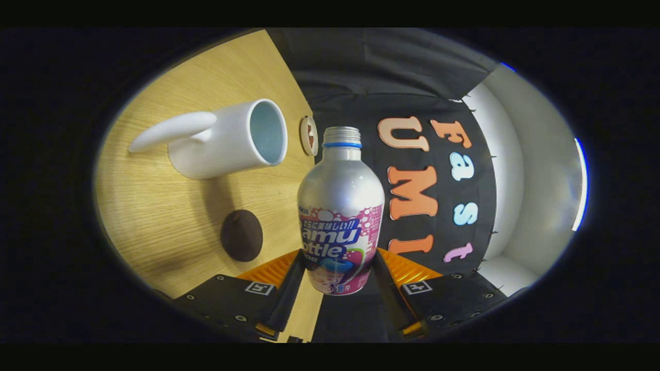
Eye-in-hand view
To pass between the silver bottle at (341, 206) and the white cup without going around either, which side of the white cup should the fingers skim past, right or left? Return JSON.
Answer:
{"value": "right"}
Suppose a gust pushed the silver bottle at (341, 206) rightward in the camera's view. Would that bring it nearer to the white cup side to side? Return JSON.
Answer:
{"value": "no"}
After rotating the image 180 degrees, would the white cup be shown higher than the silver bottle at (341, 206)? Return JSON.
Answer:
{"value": "no"}
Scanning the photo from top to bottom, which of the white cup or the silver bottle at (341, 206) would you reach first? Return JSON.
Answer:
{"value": "the white cup"}
